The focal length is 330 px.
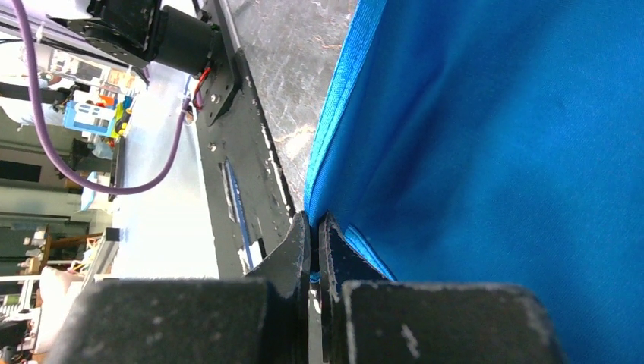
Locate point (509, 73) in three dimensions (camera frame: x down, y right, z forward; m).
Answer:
(-0.048, 0.083, 0.143)

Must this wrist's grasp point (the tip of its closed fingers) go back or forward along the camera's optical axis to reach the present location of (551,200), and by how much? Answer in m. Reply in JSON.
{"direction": "back", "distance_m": 0.019}

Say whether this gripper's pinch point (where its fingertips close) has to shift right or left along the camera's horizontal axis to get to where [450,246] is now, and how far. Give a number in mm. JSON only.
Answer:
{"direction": "right", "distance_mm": 63}

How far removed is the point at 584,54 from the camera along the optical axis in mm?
126

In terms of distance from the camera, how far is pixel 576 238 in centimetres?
12.3

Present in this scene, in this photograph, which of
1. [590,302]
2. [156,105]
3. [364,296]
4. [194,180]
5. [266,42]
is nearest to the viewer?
[364,296]

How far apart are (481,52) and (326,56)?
0.381ft

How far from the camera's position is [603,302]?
11.4cm

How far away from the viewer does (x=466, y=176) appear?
0.501 feet

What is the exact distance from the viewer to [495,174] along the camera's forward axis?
5.71 inches

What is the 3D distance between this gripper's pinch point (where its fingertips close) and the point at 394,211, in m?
0.047

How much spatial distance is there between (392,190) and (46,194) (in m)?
6.726

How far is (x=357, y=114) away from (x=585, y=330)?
114 millimetres

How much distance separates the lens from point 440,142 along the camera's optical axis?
0.525ft

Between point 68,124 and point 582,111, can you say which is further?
point 68,124

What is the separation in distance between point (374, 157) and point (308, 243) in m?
0.067

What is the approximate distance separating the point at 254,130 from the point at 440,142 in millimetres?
188

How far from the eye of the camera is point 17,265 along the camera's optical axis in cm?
433.6

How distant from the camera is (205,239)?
0.343 m

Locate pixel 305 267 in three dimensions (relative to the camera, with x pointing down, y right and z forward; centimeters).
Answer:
(2.2, -0.4, 8.7)

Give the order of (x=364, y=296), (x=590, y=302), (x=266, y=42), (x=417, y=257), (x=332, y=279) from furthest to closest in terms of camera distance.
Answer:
(x=266, y=42) > (x=417, y=257) > (x=590, y=302) > (x=332, y=279) > (x=364, y=296)

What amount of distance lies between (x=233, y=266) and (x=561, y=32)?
267 millimetres

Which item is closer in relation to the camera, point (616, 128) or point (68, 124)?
point (616, 128)

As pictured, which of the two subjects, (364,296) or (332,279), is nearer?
(364,296)

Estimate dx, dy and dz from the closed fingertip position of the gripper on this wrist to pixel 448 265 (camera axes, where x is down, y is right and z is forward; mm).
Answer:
(22, 62, 5)

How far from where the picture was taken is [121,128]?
787 mm

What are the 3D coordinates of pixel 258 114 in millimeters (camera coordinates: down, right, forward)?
(-63, -56, 300)
